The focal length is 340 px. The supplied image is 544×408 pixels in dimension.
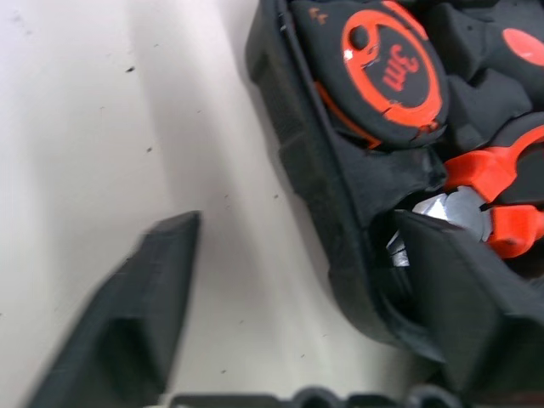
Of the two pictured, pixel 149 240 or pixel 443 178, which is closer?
pixel 149 240

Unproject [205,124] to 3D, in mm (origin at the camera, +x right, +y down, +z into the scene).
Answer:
(-23, -28, 116)

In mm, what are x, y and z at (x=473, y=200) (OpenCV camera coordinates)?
(72, -2, 119)

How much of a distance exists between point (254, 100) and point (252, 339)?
8.3cm

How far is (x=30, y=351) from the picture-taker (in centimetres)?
8.1

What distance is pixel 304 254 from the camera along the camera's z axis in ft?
0.383

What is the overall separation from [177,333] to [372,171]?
0.073m

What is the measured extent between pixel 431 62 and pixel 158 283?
117 millimetres

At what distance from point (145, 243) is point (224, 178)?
4.0cm

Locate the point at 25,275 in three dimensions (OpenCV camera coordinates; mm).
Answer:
(-63, 18, 85)

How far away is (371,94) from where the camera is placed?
4.10 inches

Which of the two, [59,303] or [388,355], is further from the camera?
[388,355]

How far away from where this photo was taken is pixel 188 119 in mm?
114

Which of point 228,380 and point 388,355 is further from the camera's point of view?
point 388,355

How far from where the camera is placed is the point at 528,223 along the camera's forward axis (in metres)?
0.120

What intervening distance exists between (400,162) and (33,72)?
4.63 inches

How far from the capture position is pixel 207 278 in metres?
0.101

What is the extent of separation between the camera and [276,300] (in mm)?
108

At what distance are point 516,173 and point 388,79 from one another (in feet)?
0.214

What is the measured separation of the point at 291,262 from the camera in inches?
4.49

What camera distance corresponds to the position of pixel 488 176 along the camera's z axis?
0.397 ft
